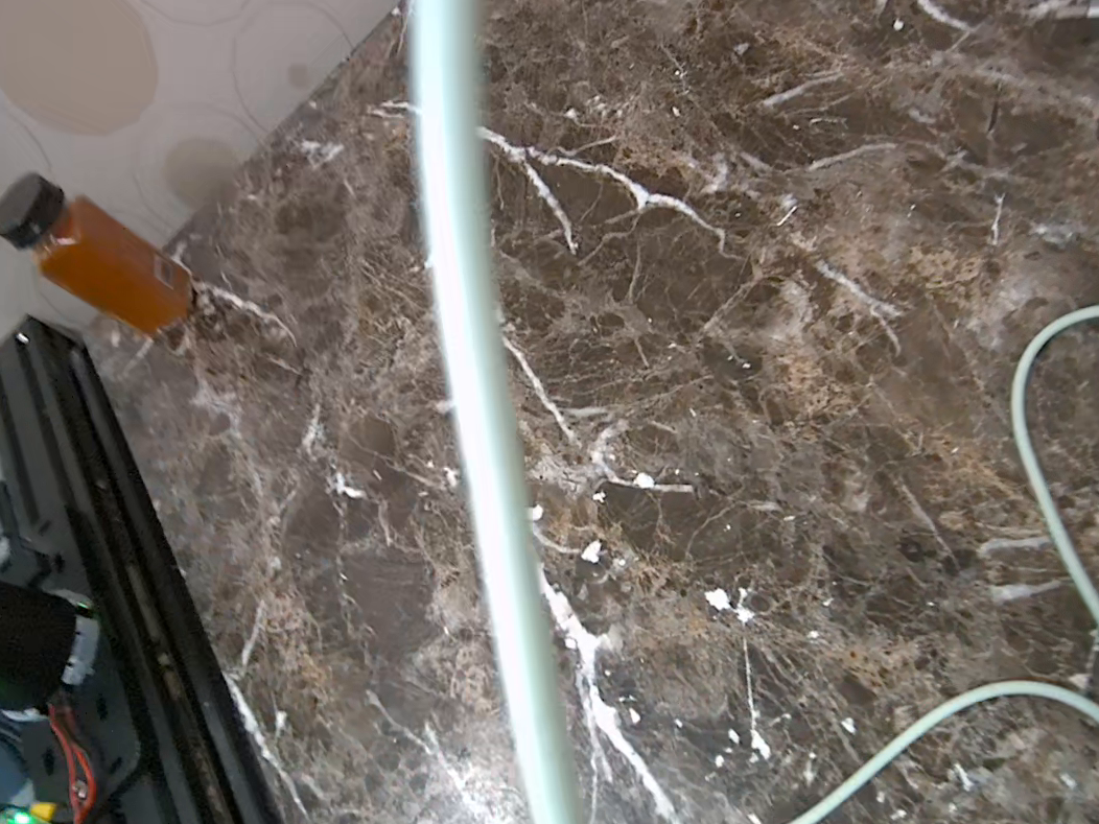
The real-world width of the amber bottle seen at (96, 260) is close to 0.052m.
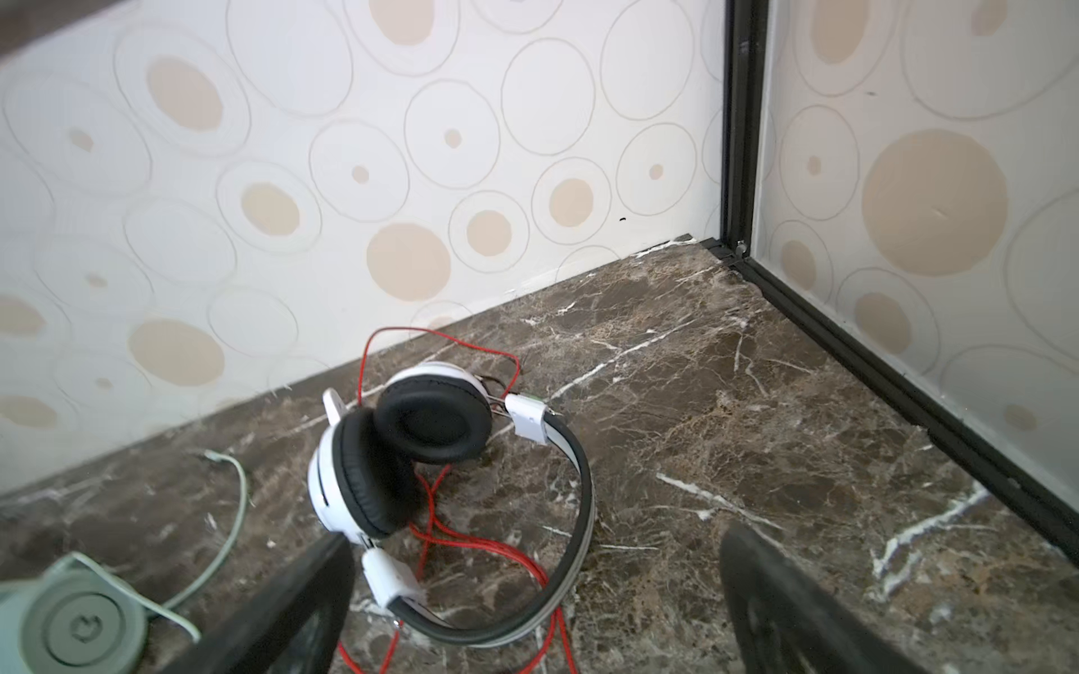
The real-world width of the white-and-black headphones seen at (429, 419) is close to 0.206m.
